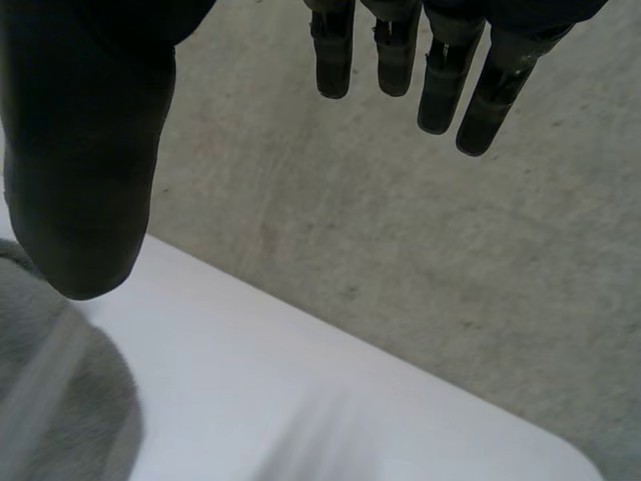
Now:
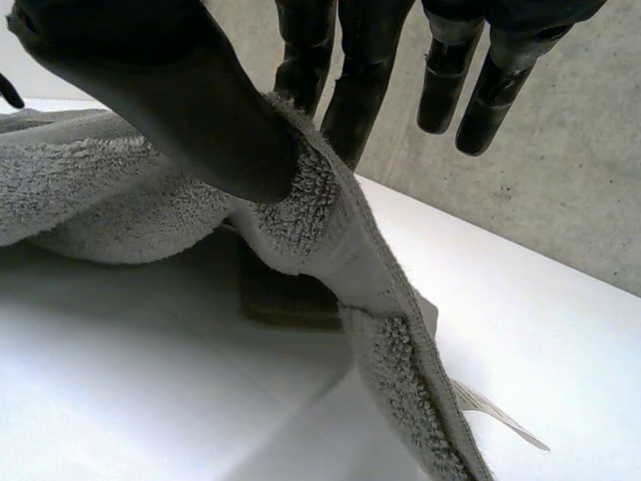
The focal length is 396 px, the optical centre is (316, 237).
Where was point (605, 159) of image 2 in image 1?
[425, 269]
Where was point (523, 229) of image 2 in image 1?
[365, 326]
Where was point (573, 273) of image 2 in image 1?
[405, 367]
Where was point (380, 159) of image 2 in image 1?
[236, 253]
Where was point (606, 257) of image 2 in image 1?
[430, 351]
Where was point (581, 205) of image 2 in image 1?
[410, 307]
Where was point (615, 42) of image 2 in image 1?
[427, 176]
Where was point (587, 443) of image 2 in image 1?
out of view
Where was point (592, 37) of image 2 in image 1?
[410, 169]
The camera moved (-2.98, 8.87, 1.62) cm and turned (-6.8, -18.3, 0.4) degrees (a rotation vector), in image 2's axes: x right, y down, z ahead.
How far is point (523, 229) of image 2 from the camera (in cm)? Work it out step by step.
Same point in image 1: (365, 326)
Lens distortion: small
Corrected for the turn = (365, 326) rotated by (6.8, 18.3, -0.4) degrees = (502, 283)
Disparity in y = 283 - 229 = 54 px
Pixels from centre = 283 - 237 = 46 px
Depth = (focal length × move down - pixels from centre × move ahead) / disparity = (396 × 8.87 - 46 × 1.62) / 54 = (3512.52 - 74.52) / 54 = 3438 / 54 = 63.7 cm
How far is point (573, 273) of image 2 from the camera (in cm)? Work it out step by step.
Same point in image 1: (405, 367)
Lens distortion: small
Corrected for the turn = (405, 367) rotated by (6.8, 18.3, -0.4) degrees = (549, 329)
Disparity in y = 329 - 273 = 56 px
Pixels from centre = 329 - 237 = 92 px
Depth = (focal length × move down - pixels from centre × move ahead) / disparity = (396 × 8.87 - 92 × 1.62) / 56 = (3512.52 - 149.04) / 56 = 3363.48 / 56 = 60.1 cm
